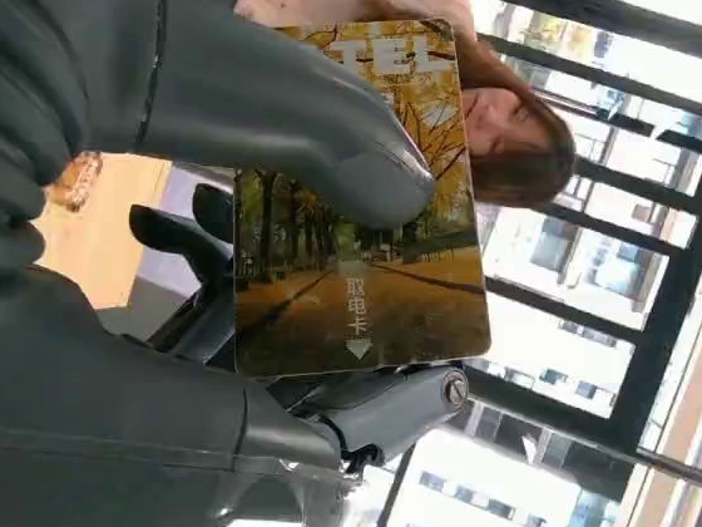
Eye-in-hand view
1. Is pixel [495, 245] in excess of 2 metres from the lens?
yes
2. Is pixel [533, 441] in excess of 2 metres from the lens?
yes
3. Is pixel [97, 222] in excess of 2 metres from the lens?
no
